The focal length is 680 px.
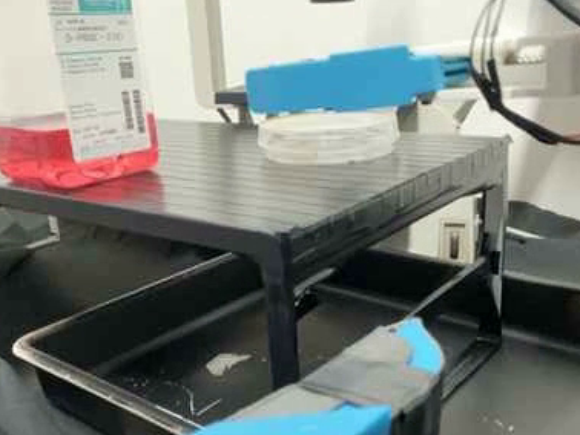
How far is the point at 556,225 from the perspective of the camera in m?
0.754

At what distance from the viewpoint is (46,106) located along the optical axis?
1.232 ft

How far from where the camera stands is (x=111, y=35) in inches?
15.27

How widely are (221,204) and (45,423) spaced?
189 mm

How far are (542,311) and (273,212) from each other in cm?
26.4

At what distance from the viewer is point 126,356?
499 mm

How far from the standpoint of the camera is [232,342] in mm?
513

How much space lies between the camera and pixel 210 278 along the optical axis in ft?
1.835

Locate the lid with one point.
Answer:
(326, 126)

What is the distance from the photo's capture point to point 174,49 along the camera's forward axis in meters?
1.041

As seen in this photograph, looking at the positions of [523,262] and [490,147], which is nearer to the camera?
[490,147]

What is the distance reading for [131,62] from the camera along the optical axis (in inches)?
15.70

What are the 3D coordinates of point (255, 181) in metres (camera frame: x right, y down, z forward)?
(-0.018, -0.019, 0.366)

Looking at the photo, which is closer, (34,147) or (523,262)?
(34,147)

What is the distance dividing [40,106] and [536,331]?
0.355 metres

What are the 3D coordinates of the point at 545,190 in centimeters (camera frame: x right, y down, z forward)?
(30.1, -3.1, 80.5)

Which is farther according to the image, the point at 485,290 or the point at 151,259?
the point at 151,259

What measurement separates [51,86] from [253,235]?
16.5 centimetres
